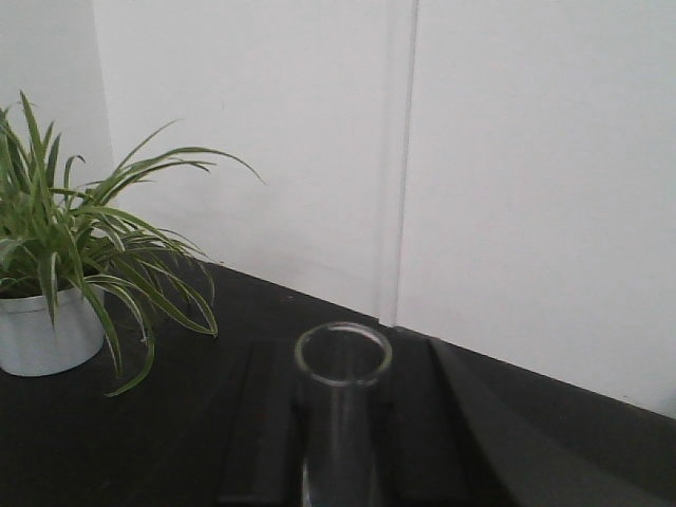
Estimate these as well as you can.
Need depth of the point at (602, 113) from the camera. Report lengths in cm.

62.8 cm

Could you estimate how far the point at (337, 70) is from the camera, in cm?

80.7 cm

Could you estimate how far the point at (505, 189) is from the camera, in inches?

28.2 in

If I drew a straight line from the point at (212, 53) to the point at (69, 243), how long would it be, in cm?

47.2 cm

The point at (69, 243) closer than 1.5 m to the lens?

yes

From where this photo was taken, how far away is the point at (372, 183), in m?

0.830 m

